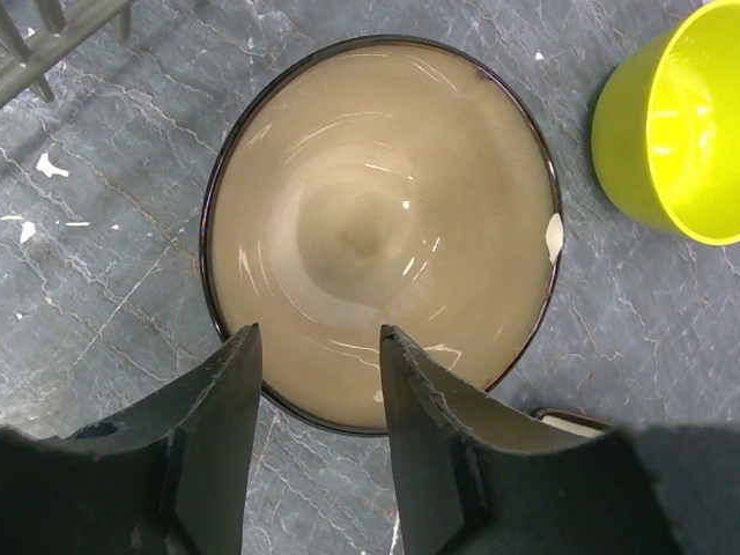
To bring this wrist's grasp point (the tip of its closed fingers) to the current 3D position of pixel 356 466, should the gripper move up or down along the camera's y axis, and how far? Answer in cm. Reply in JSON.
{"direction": "down", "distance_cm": 7.5}

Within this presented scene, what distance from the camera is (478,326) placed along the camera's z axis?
0.201 meters

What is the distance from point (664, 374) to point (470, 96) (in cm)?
25.2

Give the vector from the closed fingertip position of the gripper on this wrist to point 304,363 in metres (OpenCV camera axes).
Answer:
(-0.009, 0.014, 0.034)

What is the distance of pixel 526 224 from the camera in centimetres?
19.6

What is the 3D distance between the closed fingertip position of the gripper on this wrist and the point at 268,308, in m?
0.045

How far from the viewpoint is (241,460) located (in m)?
0.102

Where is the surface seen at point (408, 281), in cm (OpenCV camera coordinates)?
(1.6, 0.2, 21.7)

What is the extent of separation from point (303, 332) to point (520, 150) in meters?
0.106

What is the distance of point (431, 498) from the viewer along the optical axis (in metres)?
0.073

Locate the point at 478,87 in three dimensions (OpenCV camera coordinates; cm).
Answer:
(3.7, -6.5, 17.5)

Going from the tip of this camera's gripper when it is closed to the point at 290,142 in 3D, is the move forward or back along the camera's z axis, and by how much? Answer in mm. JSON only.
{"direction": "forward", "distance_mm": 24}

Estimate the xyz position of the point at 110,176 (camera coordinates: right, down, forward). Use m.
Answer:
(-0.099, -0.039, 0.182)

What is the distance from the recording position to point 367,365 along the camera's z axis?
0.197m

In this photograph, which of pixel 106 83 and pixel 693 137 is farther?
pixel 693 137

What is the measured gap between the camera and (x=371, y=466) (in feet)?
0.813

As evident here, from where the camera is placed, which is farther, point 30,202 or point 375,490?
point 375,490

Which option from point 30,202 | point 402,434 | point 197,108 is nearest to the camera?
point 402,434

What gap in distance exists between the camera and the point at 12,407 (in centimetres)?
17.6

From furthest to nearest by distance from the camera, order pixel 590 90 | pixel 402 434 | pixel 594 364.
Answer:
1. pixel 594 364
2. pixel 590 90
3. pixel 402 434

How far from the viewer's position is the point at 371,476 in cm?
24.9

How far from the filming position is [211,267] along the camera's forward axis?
0.480 feet

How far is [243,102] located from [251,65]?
0.050ft

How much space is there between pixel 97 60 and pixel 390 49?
0.108 m

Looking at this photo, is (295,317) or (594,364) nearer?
(295,317)

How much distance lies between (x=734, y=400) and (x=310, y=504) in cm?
31.4

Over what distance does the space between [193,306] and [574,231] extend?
0.680 ft
